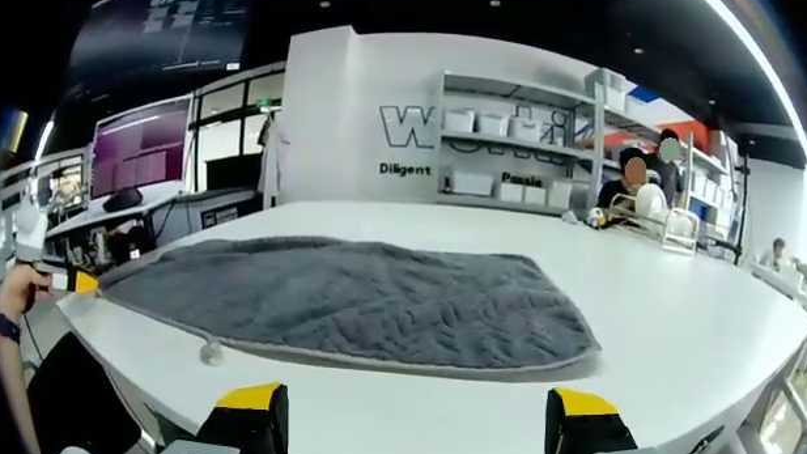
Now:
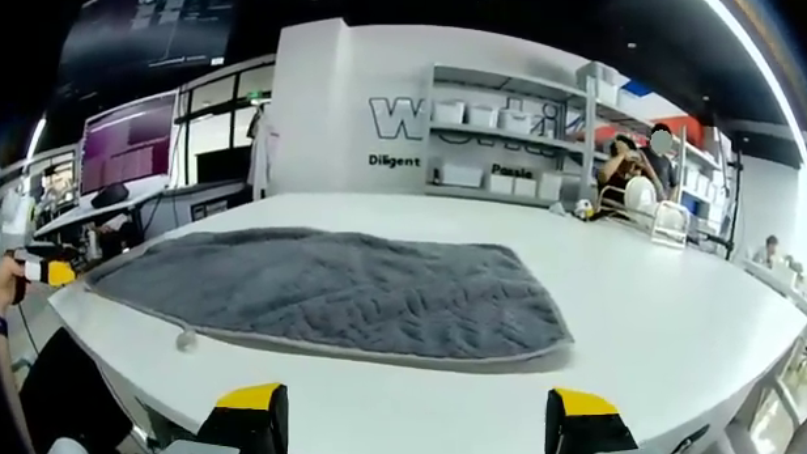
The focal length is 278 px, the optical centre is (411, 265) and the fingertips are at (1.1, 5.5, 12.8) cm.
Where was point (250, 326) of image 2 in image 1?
[282, 339]
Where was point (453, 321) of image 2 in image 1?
[485, 331]
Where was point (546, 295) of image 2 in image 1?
[570, 304]
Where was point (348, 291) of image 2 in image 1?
[378, 302]
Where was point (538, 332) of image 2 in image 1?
[567, 341]
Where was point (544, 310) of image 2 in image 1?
[570, 319]
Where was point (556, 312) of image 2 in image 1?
[582, 320]
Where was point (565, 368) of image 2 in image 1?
[592, 375]
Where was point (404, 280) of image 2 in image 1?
[433, 291]
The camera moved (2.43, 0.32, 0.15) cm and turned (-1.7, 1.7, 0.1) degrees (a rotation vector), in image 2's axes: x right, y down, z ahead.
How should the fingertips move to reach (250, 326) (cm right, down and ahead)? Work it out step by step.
In image 1: (282, 339)
Lens distortion: too large to triangulate
Estimated depth ~ 21.6 cm
Right of the camera ~ -14.5 cm
Down from the camera ~ 5.5 cm
From the fingertips = (right, down, depth) - fingertips = (-14.5, 5.5, 21.6) - (1.1, 5.5, 12.8) = (-15.6, 0.0, 8.8) cm
Would closing now pinch that exact spot? no
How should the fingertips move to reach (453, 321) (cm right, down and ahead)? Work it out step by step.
In image 1: (485, 331)
Lens distortion: too large to triangulate
Estimated depth ~ 25.4 cm
Right of the camera ~ 3.9 cm
Down from the camera ~ 5.3 cm
From the fingertips = (right, down, depth) - fingertips = (3.9, 5.3, 25.4) - (1.1, 5.5, 12.8) = (2.8, -0.2, 12.6) cm
Would closing now pinch that exact spot? no
